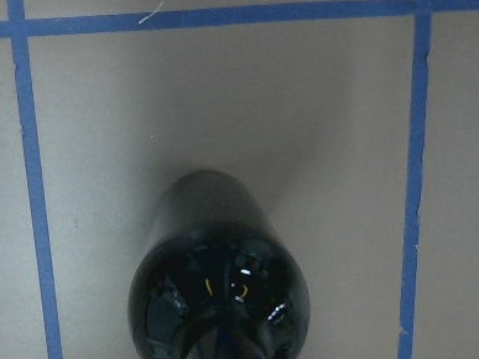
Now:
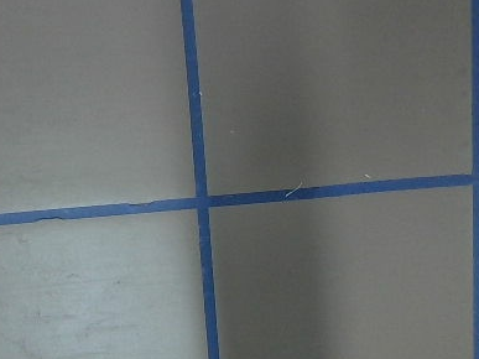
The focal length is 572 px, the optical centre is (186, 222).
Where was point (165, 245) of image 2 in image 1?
out of view
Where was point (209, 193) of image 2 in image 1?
[28, 15]
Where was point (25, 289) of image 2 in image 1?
out of view
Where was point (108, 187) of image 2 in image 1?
out of view
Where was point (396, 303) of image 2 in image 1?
[297, 188]
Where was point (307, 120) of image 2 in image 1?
out of view
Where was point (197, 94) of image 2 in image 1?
out of view
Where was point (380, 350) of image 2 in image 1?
hidden
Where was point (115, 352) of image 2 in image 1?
out of view
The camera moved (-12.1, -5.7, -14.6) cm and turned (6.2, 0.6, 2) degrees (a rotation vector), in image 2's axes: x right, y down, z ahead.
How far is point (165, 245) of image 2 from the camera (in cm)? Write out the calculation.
Match in image 1: out of view, so can't triangulate
Depth ≈ 50.1 cm
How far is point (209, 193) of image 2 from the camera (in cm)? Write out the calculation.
Match in image 1: (28, 15)
Lens distortion: small
Corrected for the turn = (28, 15) rotated by (-6.2, -0.6, -2) degrees = (21, 88)
Disparity in x = 21 - 209 = -188 px
Pixels from centre = 21 - 186 = -165 px
Depth = (focal length · move right - pixels from centre · move ahead) / disparity = (572 · (-12.1) - (-165) · (-14.6)) / (-188) = (-6921.2 - 2409) / (-188) = -9330.2 / (-188) = 49.6 cm
